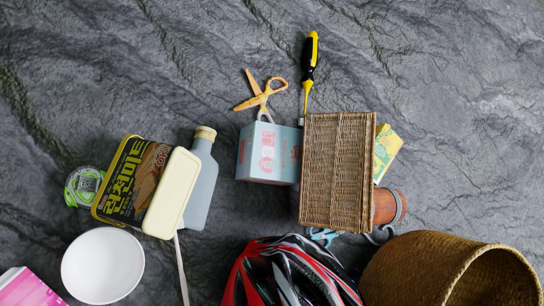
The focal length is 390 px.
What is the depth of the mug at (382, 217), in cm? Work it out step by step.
Edge pixels: (393, 189), (376, 246)
Physical size: about 11.3 cm
Apparent size = sqrt((393 - 376)^2 + (246 - 189)^2) = 59 px
Depth = focal length * physical size / apparent size = 390 * 11.3 / 59 = 74.7 cm
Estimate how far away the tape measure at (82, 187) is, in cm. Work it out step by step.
Edge pixels: (91, 165), (72, 207)
Physical size: about 6.5 cm
Apparent size = sqrt((91 - 72)^2 + (207 - 165)^2) = 46 px
Depth = focal length * physical size / apparent size = 390 * 6.5 / 46 = 55.1 cm
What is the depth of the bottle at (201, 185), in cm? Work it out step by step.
Edge pixels: (207, 126), (197, 231)
Physical size: about 16.7 cm
Apparent size = sqrt((207 - 197)^2 + (231 - 126)^2) = 105 px
Depth = focal length * physical size / apparent size = 390 * 16.7 / 105 = 62.0 cm
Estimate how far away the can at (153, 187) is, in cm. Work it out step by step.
Edge pixels: (168, 144), (135, 230)
Physical size: about 13.0 cm
Apparent size = sqrt((168 - 135)^2 + (230 - 144)^2) = 92 px
Depth = focal length * physical size / apparent size = 390 * 13.0 / 92 = 55.1 cm
